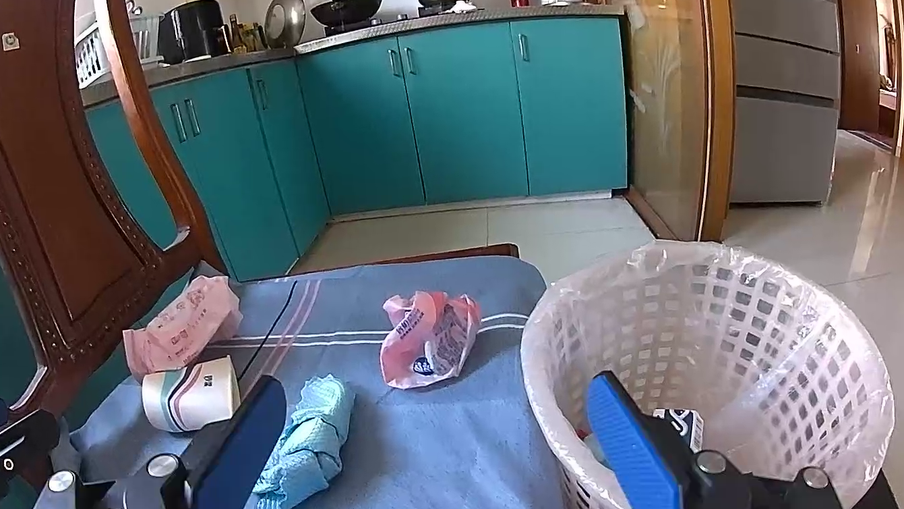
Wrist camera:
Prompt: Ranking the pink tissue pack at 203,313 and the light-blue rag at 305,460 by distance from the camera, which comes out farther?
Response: the pink tissue pack

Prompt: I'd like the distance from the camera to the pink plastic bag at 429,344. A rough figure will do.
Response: roughly 30 cm

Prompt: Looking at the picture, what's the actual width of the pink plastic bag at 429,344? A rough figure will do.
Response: roughly 7 cm

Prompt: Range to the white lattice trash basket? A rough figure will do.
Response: roughly 33 cm

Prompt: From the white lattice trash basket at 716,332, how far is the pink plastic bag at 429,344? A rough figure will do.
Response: roughly 28 cm

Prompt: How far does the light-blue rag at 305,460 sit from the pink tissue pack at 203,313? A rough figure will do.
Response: roughly 21 cm

